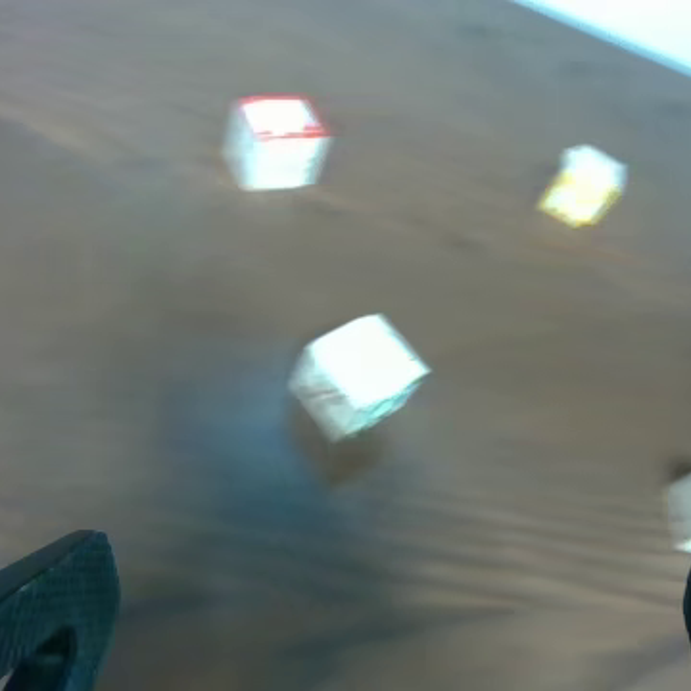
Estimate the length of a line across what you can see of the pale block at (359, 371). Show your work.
Physical size: about 4.6 cm
Edge pixels: (307, 411), (402, 339)
Apparent size = sqrt((402 - 307)^2 + (411 - 339)^2) = 119 px
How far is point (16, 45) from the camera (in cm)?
29.0
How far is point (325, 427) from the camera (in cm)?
23.8
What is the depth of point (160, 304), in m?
0.241
